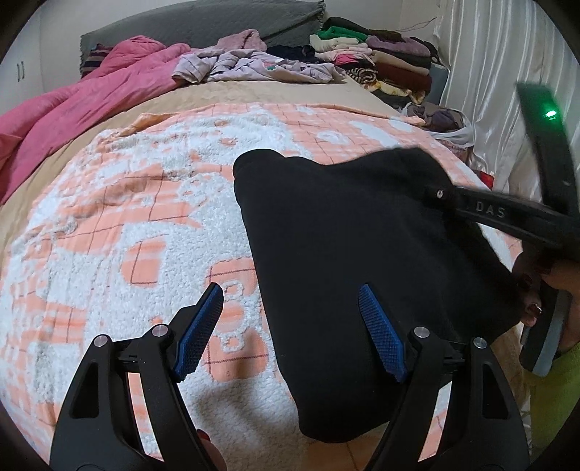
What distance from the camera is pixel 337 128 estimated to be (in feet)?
1.391

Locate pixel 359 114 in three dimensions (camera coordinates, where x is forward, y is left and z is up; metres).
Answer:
(0.535, -0.190, 0.321)

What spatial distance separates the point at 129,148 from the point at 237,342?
37.8cm

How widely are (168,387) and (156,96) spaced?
2.870ft

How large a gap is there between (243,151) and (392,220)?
23.8cm

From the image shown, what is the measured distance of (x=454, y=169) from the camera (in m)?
0.389

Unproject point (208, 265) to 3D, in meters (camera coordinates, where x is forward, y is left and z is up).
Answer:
(0.188, 0.072, -0.030)

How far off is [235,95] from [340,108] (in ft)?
0.979

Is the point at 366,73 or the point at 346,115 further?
the point at 366,73

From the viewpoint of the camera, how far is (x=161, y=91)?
0.590 metres

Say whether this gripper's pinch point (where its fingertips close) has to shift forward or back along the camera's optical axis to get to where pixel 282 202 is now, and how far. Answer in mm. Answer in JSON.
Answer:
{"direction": "forward", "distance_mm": 38}

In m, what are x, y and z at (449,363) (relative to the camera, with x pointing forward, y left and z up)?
(0.052, -0.055, -0.046)

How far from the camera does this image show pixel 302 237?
15.1 centimetres

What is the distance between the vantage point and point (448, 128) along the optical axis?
41.89 inches

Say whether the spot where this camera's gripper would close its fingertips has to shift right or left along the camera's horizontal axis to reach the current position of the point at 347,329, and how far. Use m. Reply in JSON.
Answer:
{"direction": "right", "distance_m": 0.032}

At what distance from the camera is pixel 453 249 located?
15.2cm

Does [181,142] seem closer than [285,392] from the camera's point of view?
No

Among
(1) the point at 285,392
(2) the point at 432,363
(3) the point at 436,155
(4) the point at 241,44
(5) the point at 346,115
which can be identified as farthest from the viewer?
(4) the point at 241,44

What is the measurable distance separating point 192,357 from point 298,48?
1952 millimetres

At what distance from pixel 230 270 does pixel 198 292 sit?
0.035 m

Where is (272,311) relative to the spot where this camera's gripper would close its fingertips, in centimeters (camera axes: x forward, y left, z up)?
(0.3, 1.1, -1.5)

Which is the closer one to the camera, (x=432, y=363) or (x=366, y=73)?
(x=432, y=363)

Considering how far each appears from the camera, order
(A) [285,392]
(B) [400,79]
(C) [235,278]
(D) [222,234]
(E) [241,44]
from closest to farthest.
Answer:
(A) [285,392], (C) [235,278], (D) [222,234], (E) [241,44], (B) [400,79]

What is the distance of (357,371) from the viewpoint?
0.318 feet

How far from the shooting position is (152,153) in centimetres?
29.9

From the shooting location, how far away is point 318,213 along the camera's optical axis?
163mm

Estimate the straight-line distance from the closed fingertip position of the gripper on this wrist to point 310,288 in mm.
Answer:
13
